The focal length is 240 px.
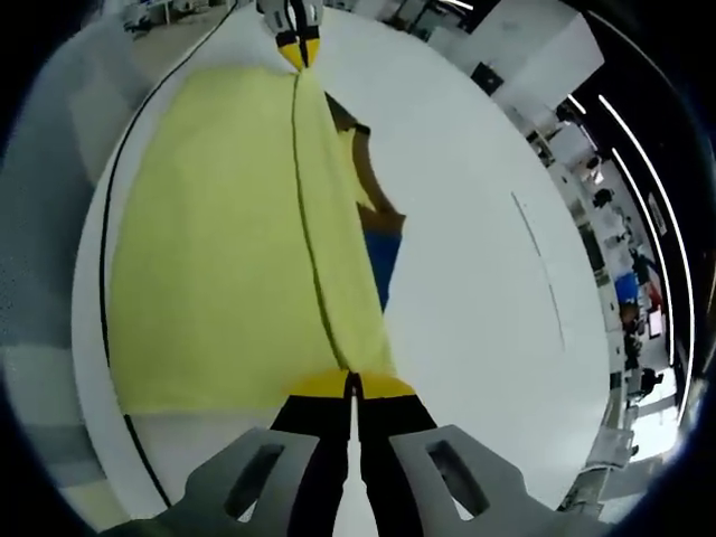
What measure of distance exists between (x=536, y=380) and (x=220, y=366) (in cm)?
32.8

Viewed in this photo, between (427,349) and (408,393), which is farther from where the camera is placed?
(427,349)

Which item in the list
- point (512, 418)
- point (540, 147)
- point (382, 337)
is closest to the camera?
point (382, 337)

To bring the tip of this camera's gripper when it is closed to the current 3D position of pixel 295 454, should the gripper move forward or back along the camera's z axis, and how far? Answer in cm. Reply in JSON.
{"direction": "back", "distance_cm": 7.9}

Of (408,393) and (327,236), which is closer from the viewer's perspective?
(408,393)

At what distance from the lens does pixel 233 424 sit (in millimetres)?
99

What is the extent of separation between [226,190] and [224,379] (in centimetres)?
12.7

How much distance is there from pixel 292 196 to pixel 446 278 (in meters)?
0.145

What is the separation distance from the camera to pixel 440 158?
27.6 cm

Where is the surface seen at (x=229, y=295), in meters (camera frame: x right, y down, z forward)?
(-0.073, 0.016, 0.126)

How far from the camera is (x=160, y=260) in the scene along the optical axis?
11.4 cm

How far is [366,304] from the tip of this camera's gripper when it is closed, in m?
0.039

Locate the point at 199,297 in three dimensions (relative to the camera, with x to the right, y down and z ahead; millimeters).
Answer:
(-91, 17, 118)

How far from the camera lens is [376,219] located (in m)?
0.183

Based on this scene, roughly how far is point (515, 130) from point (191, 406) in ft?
3.809

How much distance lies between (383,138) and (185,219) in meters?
0.220

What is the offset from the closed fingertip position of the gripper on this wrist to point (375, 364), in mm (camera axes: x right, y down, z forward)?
(2, 3, 9)

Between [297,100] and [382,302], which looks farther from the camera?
[297,100]

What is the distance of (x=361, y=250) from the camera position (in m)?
0.163

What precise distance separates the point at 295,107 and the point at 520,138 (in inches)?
37.10

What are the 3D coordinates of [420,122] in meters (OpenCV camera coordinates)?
(0.101, -0.223, 0.303)

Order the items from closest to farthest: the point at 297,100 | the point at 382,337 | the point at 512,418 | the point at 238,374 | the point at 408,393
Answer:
the point at 408,393
the point at 238,374
the point at 382,337
the point at 512,418
the point at 297,100

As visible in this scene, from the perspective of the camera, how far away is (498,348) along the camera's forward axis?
19.4cm

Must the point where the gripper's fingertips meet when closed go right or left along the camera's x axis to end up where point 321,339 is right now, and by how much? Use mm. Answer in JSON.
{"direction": "left", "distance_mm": 31}

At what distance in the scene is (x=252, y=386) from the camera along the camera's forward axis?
0.112 meters

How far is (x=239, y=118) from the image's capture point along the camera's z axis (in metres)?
0.177

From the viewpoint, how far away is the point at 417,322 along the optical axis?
0.555ft
